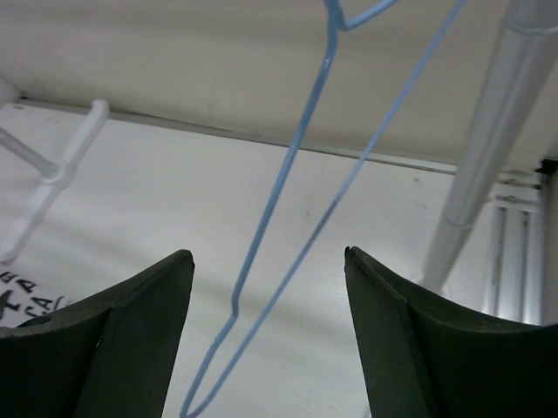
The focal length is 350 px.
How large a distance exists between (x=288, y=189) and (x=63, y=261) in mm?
418

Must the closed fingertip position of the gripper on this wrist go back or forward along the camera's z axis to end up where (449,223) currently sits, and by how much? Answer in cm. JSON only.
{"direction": "forward", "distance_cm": 10.5}

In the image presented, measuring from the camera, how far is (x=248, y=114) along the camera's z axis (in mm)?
613

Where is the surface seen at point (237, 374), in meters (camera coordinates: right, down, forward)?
(-0.059, 0.221, 0.467)

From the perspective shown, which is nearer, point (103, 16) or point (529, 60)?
point (529, 60)

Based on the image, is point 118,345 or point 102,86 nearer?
point 118,345

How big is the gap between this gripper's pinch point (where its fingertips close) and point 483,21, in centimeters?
35.3

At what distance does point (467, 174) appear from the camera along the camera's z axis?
0.663 ft

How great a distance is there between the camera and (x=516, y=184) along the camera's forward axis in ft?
1.678

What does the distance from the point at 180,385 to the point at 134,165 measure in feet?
1.349

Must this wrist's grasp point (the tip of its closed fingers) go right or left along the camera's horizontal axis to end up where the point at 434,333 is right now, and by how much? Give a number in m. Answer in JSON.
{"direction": "right", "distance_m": 0.034}

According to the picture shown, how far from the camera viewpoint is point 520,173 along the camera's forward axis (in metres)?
0.513

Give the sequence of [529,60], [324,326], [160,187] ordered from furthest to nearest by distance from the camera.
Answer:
1. [160,187]
2. [324,326]
3. [529,60]

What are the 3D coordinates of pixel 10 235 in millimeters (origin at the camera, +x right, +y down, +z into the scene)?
(-501, 44, 630)

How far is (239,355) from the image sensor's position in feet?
1.534

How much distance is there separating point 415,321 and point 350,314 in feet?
1.376

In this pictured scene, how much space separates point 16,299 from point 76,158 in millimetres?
288

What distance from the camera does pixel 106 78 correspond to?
671 millimetres

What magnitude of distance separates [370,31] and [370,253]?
0.957ft

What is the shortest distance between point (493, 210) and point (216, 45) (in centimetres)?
46.2

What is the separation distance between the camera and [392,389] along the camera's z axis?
0.087 meters

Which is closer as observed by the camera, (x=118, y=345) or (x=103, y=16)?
(x=118, y=345)

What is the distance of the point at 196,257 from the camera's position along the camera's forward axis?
0.555 metres

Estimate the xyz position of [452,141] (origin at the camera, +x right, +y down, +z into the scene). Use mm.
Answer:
(250, -102, 500)

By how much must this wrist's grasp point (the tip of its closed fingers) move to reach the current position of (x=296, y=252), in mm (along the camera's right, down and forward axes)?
(28, 44, 377)

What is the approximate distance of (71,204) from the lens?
2.163ft

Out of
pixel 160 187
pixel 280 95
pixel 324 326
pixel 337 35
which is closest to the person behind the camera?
pixel 337 35
